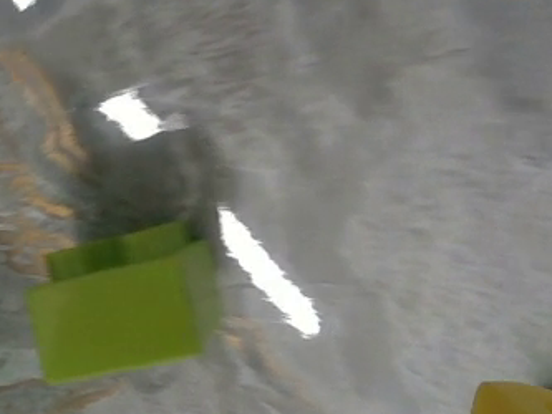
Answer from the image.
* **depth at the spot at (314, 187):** 14.3cm
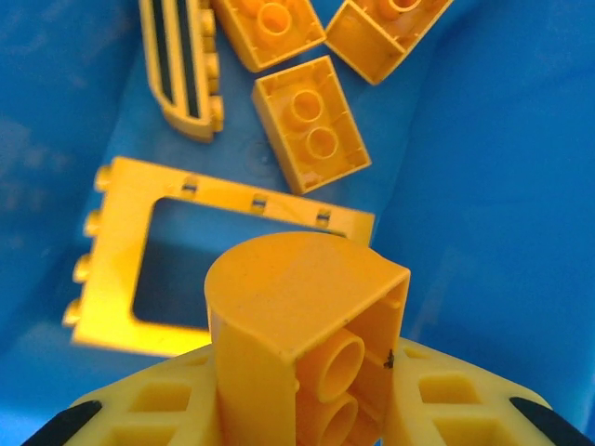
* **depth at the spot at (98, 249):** 11.9cm
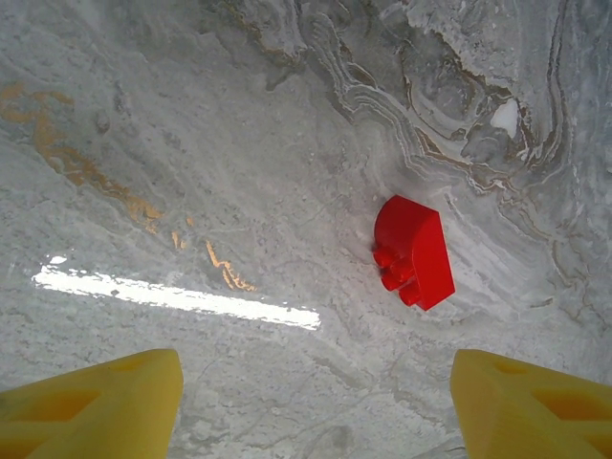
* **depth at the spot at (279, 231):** 17.2cm
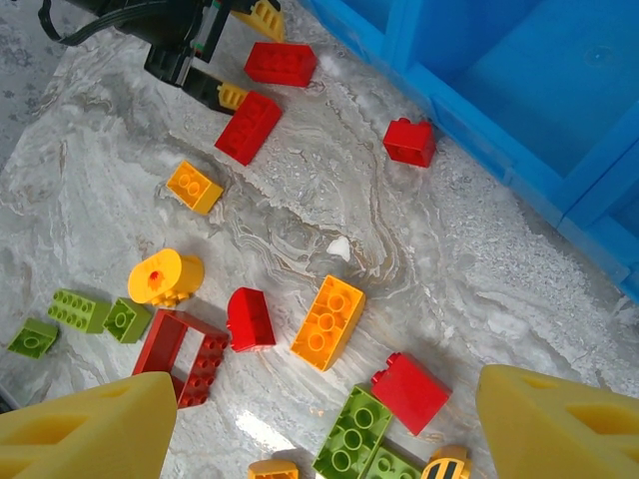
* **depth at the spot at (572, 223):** 21.1cm
